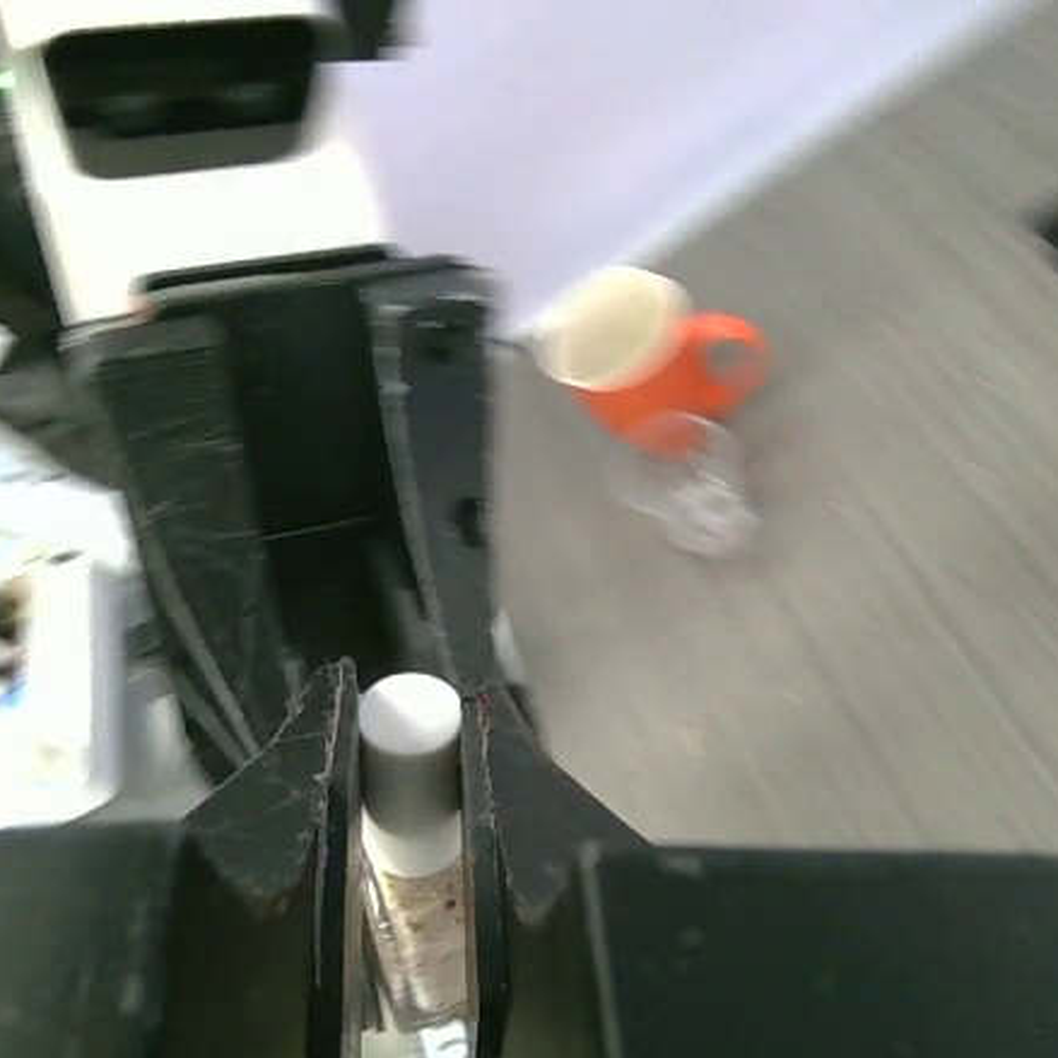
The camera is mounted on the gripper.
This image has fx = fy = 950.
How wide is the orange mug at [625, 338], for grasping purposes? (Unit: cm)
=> To fit around the orange mug at [625, 338], the fingers should spread 8cm.
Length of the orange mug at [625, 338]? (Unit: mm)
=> The span of the orange mug at [625, 338] along its longest direction is 119mm.
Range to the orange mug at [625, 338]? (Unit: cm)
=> The orange mug at [625, 338] is at a depth of 57cm.
